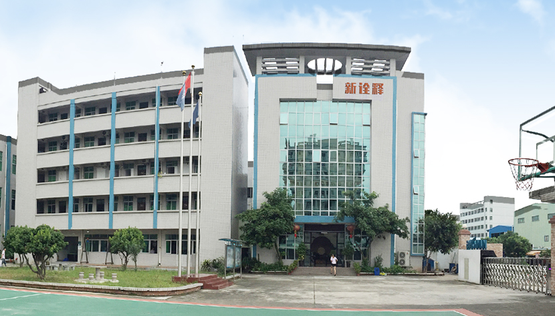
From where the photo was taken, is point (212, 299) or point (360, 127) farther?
point (360, 127)

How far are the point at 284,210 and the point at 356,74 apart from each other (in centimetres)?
1270

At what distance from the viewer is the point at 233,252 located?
1032 inches

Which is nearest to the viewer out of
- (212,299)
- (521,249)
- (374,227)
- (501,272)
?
(212,299)

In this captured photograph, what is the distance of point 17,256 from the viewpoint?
1623 inches

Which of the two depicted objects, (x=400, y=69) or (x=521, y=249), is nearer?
(x=400, y=69)

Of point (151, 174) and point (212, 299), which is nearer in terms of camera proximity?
point (212, 299)

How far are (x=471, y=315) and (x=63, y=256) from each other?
37505mm

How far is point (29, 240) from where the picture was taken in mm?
20297

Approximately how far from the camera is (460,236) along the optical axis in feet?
104

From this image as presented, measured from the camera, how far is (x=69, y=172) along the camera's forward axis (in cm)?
4209

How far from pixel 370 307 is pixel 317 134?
2123 cm

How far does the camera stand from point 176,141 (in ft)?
124

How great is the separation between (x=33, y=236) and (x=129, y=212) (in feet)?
62.4

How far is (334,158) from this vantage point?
36.3m

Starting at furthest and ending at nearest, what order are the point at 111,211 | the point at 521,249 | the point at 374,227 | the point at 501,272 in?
the point at 521,249 → the point at 111,211 → the point at 374,227 → the point at 501,272

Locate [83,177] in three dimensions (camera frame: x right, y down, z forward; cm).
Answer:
(-1659, 166, 4228)

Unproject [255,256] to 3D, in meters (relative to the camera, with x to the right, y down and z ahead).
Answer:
(-1.55, 7.05, 35.28)

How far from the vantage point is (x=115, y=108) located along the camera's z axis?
1586 inches

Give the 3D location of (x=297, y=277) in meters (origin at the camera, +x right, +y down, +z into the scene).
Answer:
(1.26, 7.38, 30.55)

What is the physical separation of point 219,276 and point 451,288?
11.2m

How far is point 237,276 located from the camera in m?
28.5

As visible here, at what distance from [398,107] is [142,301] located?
2816 cm
